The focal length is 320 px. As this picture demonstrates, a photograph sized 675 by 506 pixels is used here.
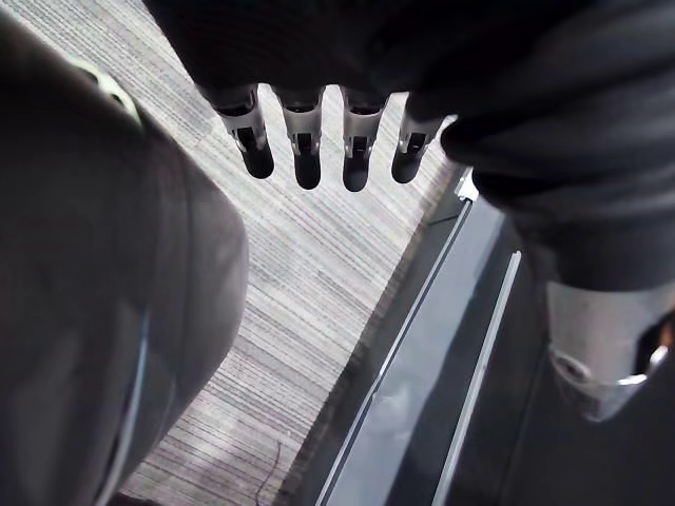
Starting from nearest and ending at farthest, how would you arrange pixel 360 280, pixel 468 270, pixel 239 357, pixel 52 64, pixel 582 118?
1. pixel 582 118
2. pixel 52 64
3. pixel 239 357
4. pixel 468 270
5. pixel 360 280

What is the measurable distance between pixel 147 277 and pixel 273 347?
42.7 centimetres

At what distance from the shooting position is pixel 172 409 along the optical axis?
162 mm

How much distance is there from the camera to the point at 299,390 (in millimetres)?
542

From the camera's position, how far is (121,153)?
11.8 cm

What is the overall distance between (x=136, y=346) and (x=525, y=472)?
63.0 centimetres

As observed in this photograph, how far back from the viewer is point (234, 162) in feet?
1.786

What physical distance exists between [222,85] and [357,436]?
1.510 ft

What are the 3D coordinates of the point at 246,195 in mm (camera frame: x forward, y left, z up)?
(547, 172, 115)

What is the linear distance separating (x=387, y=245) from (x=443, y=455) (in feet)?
1.236

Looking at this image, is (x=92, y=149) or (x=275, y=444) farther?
(x=275, y=444)

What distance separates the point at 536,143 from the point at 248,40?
0.060 meters

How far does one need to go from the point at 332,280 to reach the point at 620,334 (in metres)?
0.533

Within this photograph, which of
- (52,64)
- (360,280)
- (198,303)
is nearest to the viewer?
(52,64)

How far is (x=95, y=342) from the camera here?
0.108 metres

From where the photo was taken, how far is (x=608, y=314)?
0.226ft

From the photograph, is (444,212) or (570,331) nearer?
(570,331)

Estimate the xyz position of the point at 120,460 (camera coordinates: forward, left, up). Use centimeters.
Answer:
(12.7, 9.0, -7.9)

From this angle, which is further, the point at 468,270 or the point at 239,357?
the point at 468,270

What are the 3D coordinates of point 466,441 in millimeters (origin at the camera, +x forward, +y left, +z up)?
(509, -190, -283)

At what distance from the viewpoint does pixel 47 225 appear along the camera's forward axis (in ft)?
0.297

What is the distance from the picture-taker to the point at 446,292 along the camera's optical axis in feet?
1.754

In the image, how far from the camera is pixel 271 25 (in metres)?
0.063
